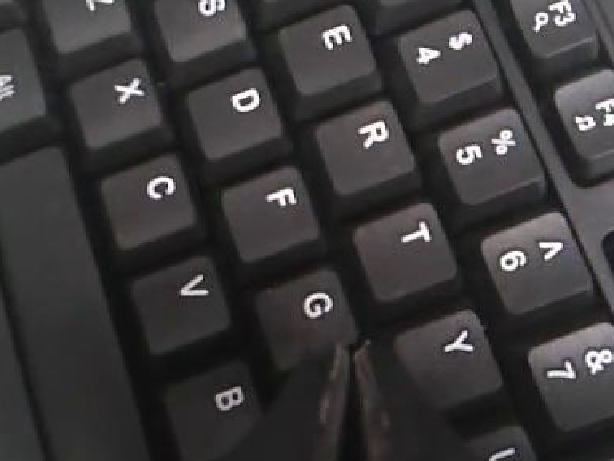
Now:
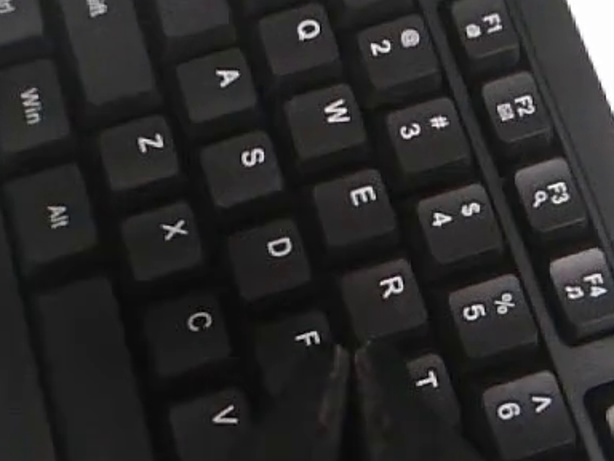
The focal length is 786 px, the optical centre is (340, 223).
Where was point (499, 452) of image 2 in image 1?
[504, 306]
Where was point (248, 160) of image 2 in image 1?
[206, 9]
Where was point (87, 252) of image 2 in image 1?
[36, 121]
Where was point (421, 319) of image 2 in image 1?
[407, 166]
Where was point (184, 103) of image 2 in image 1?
out of view
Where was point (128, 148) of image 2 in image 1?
[75, 6]
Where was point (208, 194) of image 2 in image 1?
[165, 50]
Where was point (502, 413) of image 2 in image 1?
[506, 264]
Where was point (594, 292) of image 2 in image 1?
[608, 120]
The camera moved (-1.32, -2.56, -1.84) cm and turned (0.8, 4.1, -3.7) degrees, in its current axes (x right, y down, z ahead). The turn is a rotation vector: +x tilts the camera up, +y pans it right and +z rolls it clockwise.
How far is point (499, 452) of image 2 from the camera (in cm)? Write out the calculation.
Match in image 1: (504, 306)
Lens distortion: small
Corrected for the turn = (504, 306) rotated by (-0.8, -4.1, 3.7) degrees = (440, 325)
Disparity in y = 325 − 452 = -127 px
Pixels from centre = 325 − 223 = 102 px
Depth = (focal length × move down − pixels from centre × move ahead) ÷ disparity = (786 × (-2.56) − 102 × (-1.84)) ÷ (-127) = (-2012.16 − (-187.68)) ÷ (-127) = -1824.48 ÷ (-127) = 14.4 cm
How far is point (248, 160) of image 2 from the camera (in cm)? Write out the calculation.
Match in image 1: (206, 9)
Lens distortion: small
Corrected for the turn = (206, 9) rotated by (-0.8, -4.1, 3.7) degrees = (162, 8)
Disparity in y = 8 − 160 = -152 px
Pixels from centre = 8 − 223 = -215 px
Depth = (focal length × move down − pixels from centre × move ahead) ÷ disparity = (786 × (-2.56) − (-215) × (-1.84)) ÷ (-152) = (-2012.16 − 395.6) ÷ (-152) = -2407.76 ÷ (-152) = 15.8 cm
